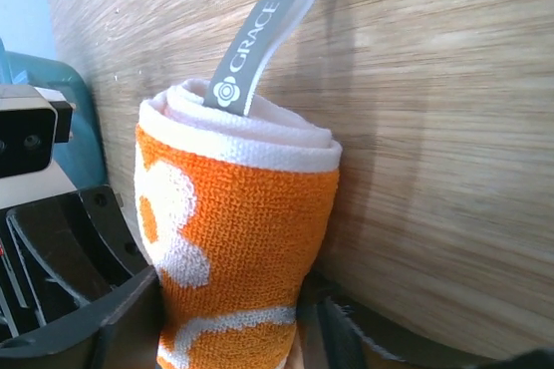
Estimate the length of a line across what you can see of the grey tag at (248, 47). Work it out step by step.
Actual span: about 1.1 cm
Opposite edges: (233, 41), (269, 57)
Span in the image = sqrt((269 - 233)^2 + (57 - 41)^2) = 39 px
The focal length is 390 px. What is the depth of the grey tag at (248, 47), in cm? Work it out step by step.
Distance = focal length * actual span / span in the image = 390 * 1.1 / 39 = 11.0 cm
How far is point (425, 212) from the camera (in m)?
0.102
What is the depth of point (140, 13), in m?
0.251
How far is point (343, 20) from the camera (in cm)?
11.3
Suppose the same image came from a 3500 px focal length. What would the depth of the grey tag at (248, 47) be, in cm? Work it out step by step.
Distance = focal length * actual span / span in the image = 3500 * 1.1 / 39 = 98.7 cm
